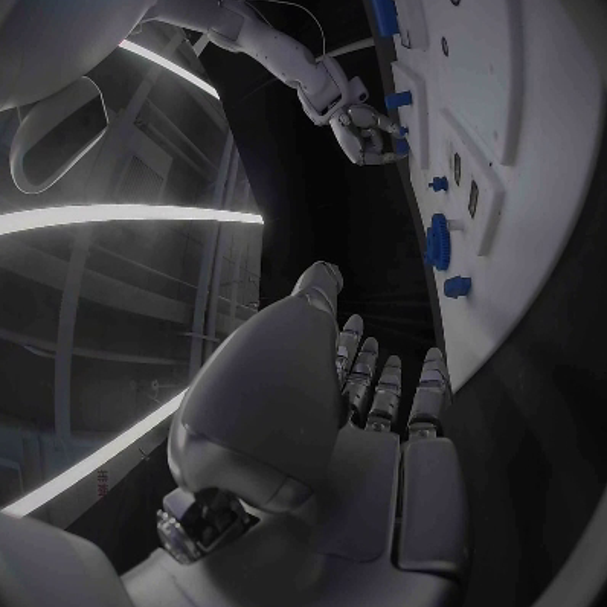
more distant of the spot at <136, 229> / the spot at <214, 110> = the spot at <214, 110>
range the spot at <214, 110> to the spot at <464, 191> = 12.7 ft
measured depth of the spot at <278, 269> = 5.2 ft
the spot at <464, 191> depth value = 0.4 ft
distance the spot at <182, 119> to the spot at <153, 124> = 1.7 ft
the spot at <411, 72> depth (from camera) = 0.6 ft
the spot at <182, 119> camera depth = 7.3 ft
